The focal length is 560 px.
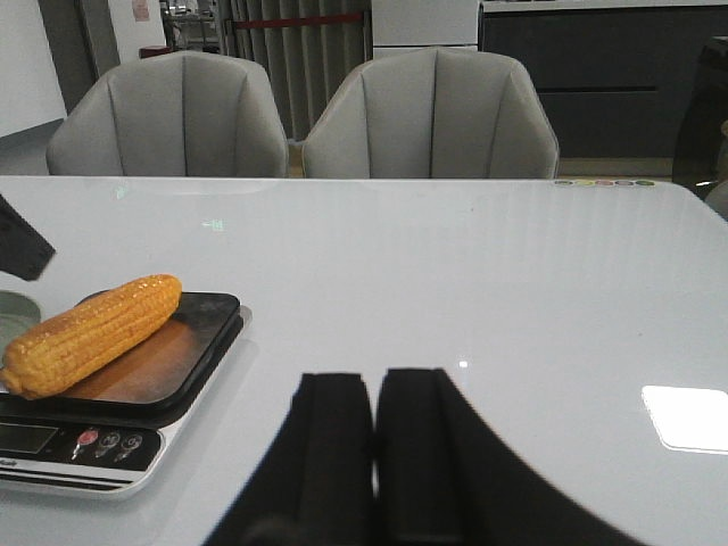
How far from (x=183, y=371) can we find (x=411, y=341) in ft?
0.616

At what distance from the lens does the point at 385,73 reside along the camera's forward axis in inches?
44.89

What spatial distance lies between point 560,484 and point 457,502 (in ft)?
0.963

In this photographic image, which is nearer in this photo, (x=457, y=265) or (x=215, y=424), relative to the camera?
(x=215, y=424)

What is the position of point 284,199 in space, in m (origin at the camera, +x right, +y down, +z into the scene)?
(-0.111, -0.088, 0.819)

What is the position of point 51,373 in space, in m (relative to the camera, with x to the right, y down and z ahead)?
(-0.190, 0.070, 0.348)

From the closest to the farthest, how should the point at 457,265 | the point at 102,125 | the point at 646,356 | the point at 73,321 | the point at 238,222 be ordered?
the point at 73,321 → the point at 646,356 → the point at 457,265 → the point at 238,222 → the point at 102,125

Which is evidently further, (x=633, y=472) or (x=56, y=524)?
(x=633, y=472)

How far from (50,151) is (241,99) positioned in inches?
15.34

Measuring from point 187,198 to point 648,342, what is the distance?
639mm

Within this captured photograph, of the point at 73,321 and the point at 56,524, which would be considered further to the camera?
the point at 73,321

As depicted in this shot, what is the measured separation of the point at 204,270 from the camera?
61.2 cm

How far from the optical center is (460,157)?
113.2cm

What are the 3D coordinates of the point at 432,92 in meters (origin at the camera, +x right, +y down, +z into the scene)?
(0.148, -0.342, 1.149)

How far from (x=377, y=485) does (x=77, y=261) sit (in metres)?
0.649

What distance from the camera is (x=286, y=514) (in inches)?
2.94

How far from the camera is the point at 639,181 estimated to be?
82.6 cm

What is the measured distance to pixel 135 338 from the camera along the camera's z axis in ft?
1.315

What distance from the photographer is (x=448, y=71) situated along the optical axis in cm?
113.2

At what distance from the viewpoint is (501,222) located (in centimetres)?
70.7

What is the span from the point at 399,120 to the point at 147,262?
0.669 metres

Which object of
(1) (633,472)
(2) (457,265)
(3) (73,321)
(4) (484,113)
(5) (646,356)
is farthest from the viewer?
(4) (484,113)

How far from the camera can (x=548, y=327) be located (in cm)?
48.9
